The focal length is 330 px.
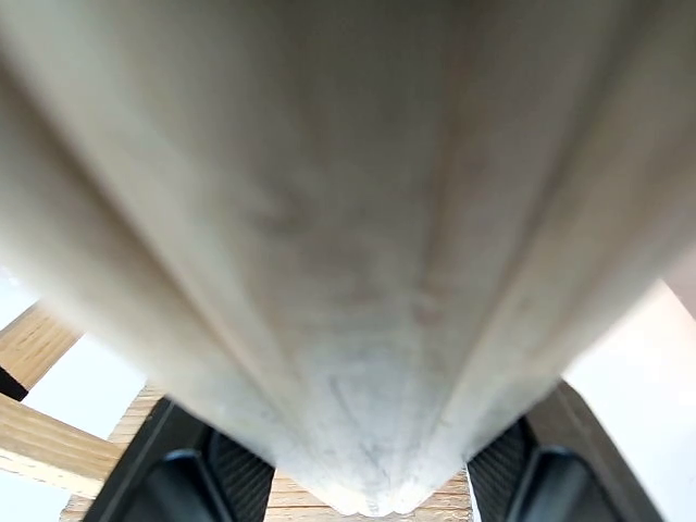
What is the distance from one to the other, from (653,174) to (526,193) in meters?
0.02

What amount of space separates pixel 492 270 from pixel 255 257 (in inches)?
1.36

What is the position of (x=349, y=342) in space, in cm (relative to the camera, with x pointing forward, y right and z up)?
(5.3, -0.2, -0.9)

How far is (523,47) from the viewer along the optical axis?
37 millimetres

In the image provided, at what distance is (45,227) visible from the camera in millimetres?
50

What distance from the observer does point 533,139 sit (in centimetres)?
4.1

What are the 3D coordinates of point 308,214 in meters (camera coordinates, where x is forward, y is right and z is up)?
(0.045, -0.007, 0.009)

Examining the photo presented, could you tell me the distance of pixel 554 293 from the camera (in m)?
0.05

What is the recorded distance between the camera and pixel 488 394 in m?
0.06

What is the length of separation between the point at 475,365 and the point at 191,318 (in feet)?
0.16

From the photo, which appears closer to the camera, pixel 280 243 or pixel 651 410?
pixel 280 243

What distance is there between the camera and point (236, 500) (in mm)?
62

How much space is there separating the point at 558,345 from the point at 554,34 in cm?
4.6

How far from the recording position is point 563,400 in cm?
5.6

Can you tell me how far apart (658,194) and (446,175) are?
0.03 m

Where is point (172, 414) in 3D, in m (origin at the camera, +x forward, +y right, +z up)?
(0.056, -0.032, -0.023)

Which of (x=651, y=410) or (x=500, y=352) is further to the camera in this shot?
(x=651, y=410)

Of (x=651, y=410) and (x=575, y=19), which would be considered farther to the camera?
(x=651, y=410)

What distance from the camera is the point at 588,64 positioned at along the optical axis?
1.51 inches

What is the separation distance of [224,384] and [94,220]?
0.108ft

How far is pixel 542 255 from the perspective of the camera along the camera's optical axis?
0.158 ft
